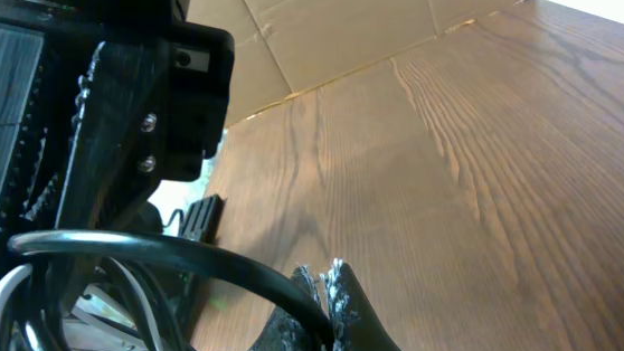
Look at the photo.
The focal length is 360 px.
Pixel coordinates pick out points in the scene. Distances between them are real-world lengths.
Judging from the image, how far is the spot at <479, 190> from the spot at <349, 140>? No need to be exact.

11 inches

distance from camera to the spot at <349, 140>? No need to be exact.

26 inches

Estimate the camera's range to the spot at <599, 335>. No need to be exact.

11 inches

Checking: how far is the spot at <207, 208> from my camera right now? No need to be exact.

25 inches

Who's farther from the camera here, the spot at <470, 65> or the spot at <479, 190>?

the spot at <470, 65>

